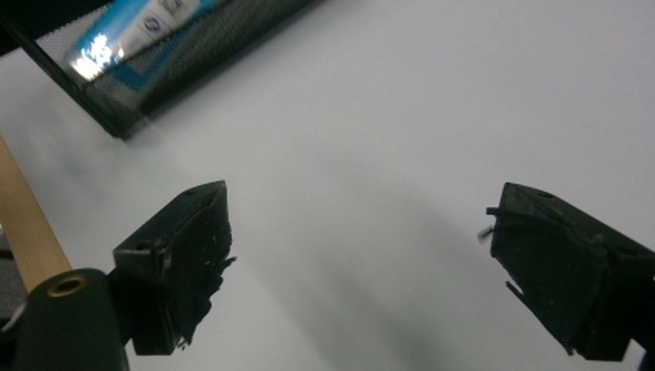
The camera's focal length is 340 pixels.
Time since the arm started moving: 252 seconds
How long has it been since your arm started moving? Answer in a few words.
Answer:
252 seconds
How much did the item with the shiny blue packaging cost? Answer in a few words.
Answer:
Can't tell from the photo
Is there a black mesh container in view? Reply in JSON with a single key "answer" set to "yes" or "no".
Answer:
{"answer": "yes"}
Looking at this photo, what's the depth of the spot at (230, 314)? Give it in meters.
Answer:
roughly 0.195 m
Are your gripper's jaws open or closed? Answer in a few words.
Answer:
Open
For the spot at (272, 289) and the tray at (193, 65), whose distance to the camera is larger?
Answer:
the tray at (193, 65)
